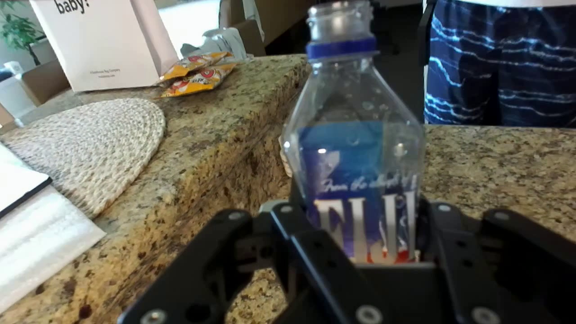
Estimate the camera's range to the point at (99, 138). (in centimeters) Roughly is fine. 40
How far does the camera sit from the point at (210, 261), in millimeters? 96
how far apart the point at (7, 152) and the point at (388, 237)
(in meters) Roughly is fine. 0.50
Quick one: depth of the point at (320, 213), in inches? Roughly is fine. 5
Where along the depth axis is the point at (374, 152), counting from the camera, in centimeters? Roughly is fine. 12
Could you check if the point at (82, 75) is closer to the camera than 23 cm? No
